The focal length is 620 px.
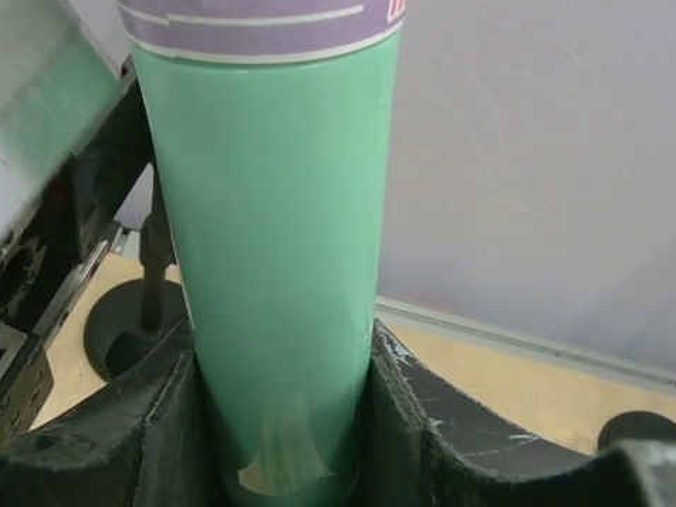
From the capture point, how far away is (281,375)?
97 mm

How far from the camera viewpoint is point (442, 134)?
524mm

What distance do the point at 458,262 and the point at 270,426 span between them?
544 millimetres

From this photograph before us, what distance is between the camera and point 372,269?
0.099m

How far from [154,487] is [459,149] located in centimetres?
49.1

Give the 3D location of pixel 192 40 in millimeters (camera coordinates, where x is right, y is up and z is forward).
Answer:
(-16, 24, 68)

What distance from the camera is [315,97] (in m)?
0.073

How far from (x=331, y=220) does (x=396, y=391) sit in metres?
0.036

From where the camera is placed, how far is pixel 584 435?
0.583 metres

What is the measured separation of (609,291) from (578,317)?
0.046m

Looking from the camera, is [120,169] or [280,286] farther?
[120,169]

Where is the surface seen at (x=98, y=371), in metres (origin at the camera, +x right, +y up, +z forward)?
(-0.195, -0.096, 0.489)

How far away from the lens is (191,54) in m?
0.069

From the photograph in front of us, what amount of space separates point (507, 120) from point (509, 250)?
0.151 metres

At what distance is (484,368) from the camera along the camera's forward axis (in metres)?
0.602

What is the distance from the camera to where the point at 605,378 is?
0.639 meters

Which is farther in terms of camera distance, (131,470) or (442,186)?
(442,186)

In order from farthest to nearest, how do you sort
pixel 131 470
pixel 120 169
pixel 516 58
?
pixel 516 58, pixel 120 169, pixel 131 470

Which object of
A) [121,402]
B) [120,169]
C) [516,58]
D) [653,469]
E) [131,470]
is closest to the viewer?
[653,469]

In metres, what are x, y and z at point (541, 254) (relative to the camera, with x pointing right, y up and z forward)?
(0.196, -0.001, 0.613)

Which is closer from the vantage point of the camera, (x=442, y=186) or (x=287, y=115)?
(x=287, y=115)

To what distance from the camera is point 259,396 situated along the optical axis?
10.0 cm
